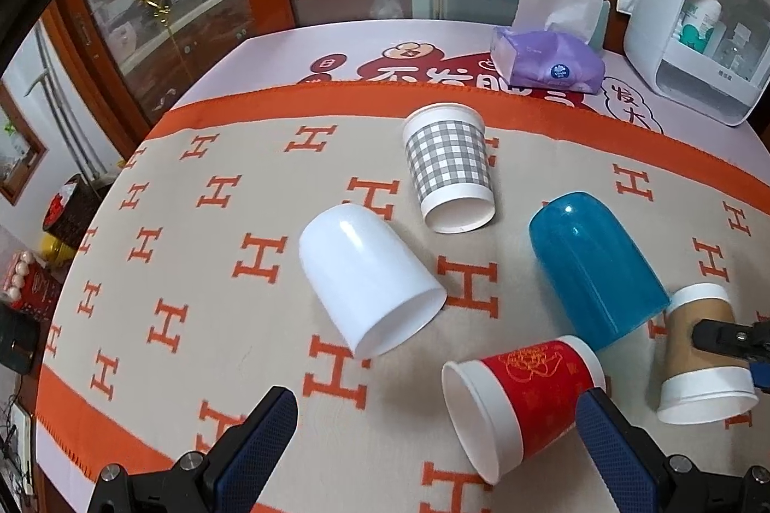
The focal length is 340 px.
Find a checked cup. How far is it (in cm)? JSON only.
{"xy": [451, 169], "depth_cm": 21.8}
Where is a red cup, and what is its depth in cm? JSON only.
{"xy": [522, 404], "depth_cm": 14.9}
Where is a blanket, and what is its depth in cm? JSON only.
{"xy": [227, 254], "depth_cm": 25.8}
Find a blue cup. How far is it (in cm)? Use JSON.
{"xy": [595, 270], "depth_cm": 19.1}
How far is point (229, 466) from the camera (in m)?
0.066
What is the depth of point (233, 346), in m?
0.224
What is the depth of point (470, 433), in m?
0.185
